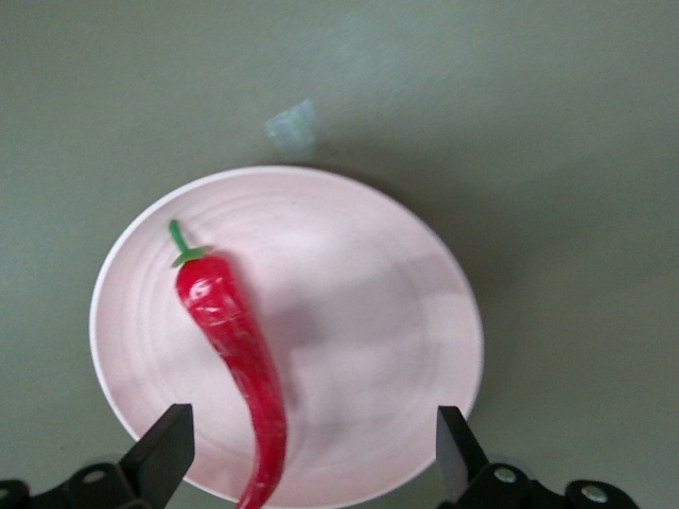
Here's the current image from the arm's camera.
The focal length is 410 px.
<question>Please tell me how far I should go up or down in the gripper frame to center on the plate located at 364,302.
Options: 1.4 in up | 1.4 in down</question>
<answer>1.4 in up</answer>
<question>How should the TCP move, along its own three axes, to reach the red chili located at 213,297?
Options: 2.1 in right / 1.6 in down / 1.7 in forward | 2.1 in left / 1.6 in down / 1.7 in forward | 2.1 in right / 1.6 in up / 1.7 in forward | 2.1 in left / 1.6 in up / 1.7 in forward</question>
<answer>2.1 in left / 1.6 in up / 1.7 in forward</answer>
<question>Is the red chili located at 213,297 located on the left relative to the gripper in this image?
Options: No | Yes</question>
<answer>Yes</answer>
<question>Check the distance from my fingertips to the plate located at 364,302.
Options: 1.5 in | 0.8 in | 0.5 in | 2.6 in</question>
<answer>2.6 in</answer>
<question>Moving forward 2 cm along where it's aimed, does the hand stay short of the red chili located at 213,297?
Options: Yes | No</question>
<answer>Yes</answer>
